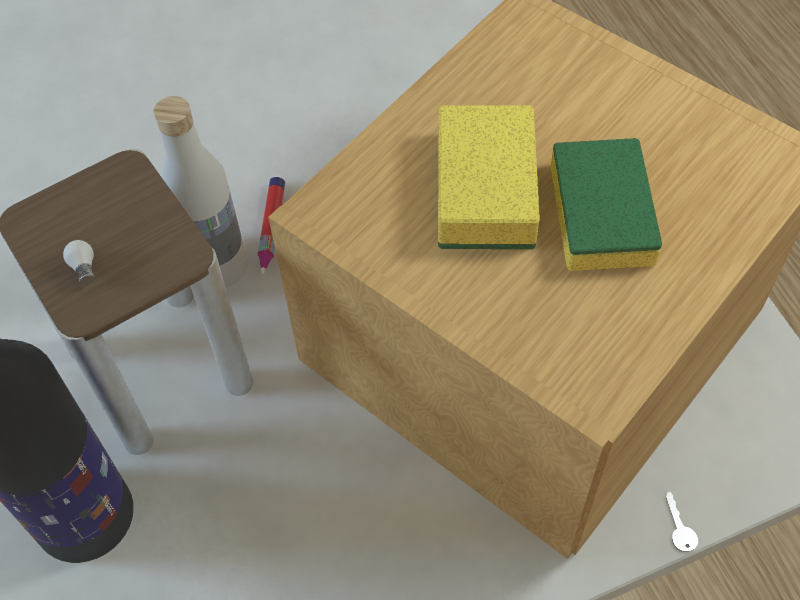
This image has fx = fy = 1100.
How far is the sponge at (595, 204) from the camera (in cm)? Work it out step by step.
Real size: about 7.0 cm
Edges: (558, 211), (651, 196)
Apparent size = sqrt((651 - 558)^2 + (211 - 196)^2) = 94 px
Depth = focal length * real size / apparent size = 1100 * 7.0 / 94 = 81.9 cm
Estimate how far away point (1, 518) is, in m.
0.968
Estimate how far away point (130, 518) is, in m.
0.959
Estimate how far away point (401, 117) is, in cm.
90.3
